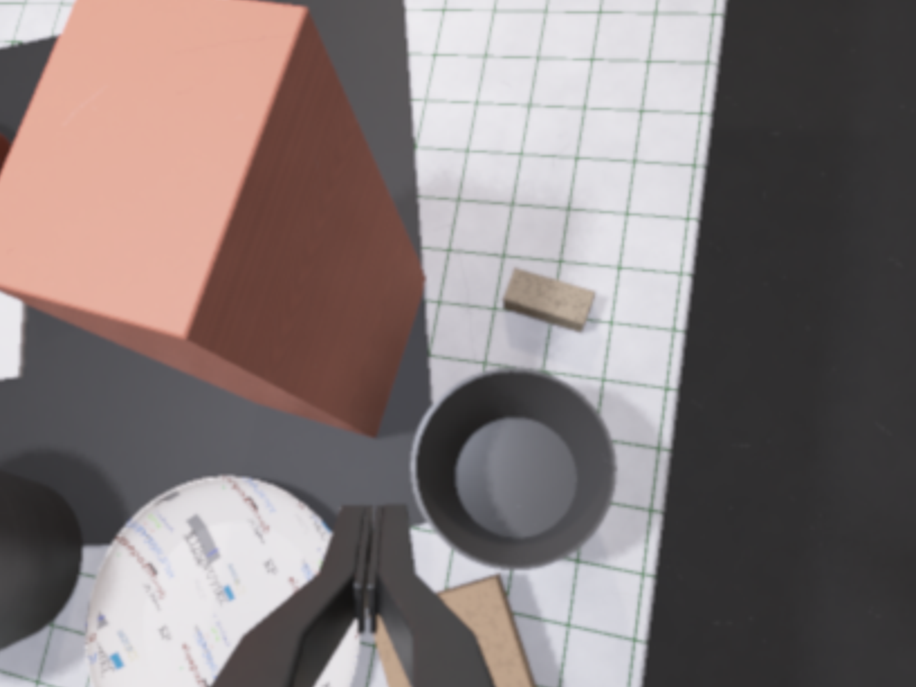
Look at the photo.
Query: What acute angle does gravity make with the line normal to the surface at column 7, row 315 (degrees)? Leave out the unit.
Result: 0
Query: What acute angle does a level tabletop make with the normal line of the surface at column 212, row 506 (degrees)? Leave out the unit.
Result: 62
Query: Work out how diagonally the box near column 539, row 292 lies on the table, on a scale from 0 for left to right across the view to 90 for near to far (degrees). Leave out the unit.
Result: 21
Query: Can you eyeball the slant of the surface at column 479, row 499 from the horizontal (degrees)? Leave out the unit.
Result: 1
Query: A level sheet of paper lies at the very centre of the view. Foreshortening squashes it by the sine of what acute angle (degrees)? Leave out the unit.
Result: 73
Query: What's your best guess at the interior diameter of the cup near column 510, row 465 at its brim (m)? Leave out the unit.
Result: 0.096
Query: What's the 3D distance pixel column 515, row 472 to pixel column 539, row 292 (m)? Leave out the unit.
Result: 0.111
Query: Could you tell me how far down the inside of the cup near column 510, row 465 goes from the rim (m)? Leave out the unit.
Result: 0.077
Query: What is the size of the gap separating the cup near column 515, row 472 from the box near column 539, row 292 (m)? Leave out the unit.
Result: 0.057
